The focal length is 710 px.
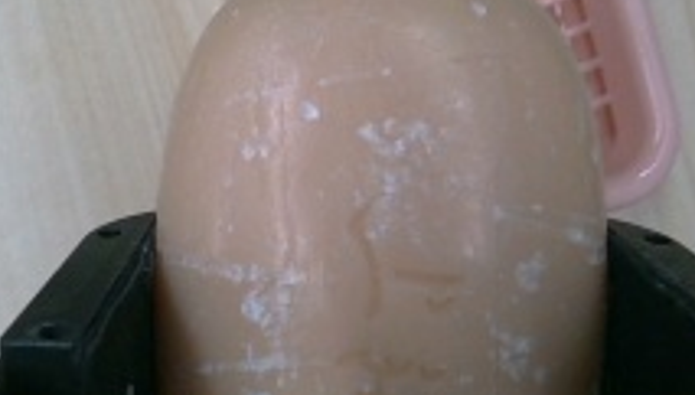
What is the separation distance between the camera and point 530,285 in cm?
7.7

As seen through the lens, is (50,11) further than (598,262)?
Yes

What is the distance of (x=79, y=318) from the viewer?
0.07 metres

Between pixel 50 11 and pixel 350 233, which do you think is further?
pixel 50 11

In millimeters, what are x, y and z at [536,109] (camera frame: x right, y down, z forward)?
(21, -10, 80)

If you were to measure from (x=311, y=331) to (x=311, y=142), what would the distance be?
0.02m

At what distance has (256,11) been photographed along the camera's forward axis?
3.14 inches

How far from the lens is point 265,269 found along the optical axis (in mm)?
74

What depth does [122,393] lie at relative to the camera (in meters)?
0.07

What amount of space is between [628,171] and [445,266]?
0.12 metres

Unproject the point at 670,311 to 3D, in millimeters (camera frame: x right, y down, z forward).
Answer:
(34, 12, 78)

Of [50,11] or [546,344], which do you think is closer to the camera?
[546,344]

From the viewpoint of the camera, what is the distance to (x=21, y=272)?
7.00 inches

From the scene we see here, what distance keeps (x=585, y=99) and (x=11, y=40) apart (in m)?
0.15

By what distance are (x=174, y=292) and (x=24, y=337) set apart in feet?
0.06

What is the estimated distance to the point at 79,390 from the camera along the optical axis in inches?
2.52

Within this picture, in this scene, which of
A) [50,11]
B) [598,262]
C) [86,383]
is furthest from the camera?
[50,11]

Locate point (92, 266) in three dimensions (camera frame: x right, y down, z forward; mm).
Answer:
(-29, 8, 79)

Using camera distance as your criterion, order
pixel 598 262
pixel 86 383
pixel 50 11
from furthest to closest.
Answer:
1. pixel 50 11
2. pixel 598 262
3. pixel 86 383

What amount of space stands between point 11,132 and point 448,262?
0.15 m

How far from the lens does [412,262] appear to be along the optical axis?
73 millimetres

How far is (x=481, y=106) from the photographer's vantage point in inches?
3.00
